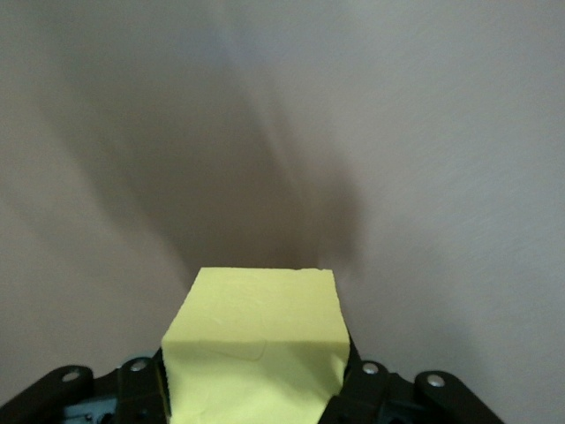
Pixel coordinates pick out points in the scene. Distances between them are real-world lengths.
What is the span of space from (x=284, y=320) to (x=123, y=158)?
13.3 cm

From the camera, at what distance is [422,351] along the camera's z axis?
0.614ft

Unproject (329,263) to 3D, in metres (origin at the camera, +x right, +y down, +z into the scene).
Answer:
(0.024, 0.026, 0.183)

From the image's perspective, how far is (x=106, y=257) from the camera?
8.27 inches

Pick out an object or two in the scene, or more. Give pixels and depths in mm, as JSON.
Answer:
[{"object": "yellow cube", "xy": [256, 349], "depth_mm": 106}]

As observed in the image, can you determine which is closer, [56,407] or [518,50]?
[56,407]

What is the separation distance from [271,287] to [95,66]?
0.147 m

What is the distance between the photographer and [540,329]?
17.2cm

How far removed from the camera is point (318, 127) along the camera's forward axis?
16.4cm

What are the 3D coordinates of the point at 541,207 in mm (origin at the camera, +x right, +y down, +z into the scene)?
(117, -4, 155)

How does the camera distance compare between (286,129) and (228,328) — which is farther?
(286,129)

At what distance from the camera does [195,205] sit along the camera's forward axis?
188 millimetres

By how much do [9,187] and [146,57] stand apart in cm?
12.4

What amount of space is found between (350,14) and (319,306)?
12.4 centimetres

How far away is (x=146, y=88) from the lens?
0.175 metres

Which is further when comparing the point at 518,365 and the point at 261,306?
the point at 518,365

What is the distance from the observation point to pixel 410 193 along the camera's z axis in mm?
165

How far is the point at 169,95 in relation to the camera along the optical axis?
6.82 inches
